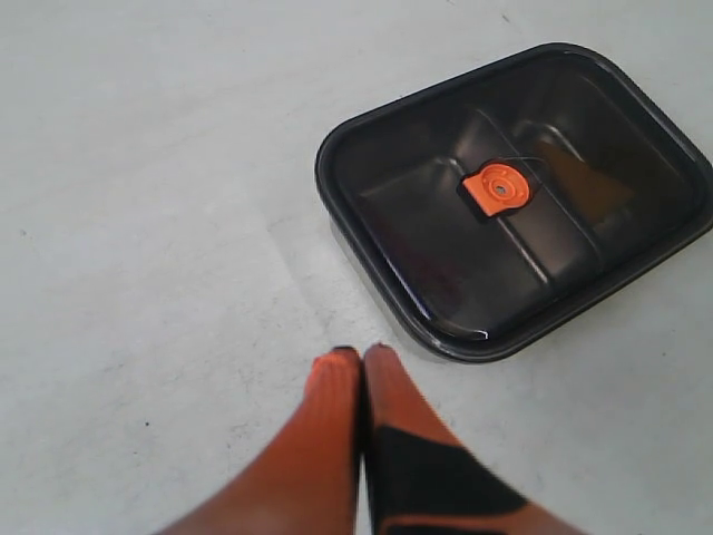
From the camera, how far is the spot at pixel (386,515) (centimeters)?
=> 6.3 centimeters
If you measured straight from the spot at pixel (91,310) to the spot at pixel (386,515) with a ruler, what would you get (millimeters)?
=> 289 millimeters
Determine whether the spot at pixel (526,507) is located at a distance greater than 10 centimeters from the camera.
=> nope
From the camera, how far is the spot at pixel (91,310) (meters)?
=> 0.309 meters
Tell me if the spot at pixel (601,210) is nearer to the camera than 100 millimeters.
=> nope
